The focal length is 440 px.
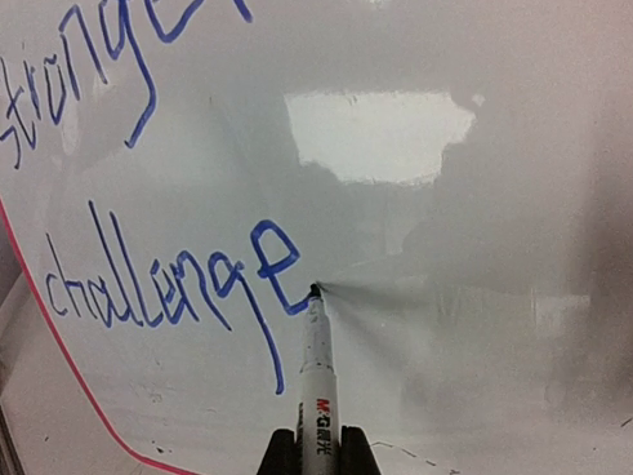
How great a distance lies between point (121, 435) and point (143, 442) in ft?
0.083

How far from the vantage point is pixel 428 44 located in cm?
10.1

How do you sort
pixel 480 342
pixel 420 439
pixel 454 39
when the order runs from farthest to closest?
pixel 420 439 → pixel 480 342 → pixel 454 39

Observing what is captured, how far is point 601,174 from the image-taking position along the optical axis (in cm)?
9.5

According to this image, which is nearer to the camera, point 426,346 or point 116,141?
point 426,346

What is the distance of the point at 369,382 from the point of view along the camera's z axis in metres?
0.152

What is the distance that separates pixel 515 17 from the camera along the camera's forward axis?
0.294 feet

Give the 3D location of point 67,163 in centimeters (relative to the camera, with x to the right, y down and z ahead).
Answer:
(-11.3, -3.3, 17.9)

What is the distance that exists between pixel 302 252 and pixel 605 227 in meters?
0.091

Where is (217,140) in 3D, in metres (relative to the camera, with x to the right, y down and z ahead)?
(-0.032, -0.031, 0.140)

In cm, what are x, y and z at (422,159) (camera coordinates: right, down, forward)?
(2.8, -2.1, 11.4)

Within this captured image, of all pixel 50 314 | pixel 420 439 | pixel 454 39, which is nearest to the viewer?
pixel 454 39

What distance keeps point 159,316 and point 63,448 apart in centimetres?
27.9

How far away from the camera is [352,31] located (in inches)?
4.25

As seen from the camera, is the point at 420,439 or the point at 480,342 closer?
the point at 480,342

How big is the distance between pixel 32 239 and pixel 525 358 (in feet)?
0.815

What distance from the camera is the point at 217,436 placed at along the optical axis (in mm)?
210

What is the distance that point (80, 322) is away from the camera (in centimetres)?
22.7

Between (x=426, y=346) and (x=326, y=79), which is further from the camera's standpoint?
(x=426, y=346)

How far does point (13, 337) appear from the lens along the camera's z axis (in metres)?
0.499

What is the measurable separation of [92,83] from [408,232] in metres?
0.134

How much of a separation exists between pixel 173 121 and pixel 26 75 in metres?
0.101

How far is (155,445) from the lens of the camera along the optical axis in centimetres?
24.7
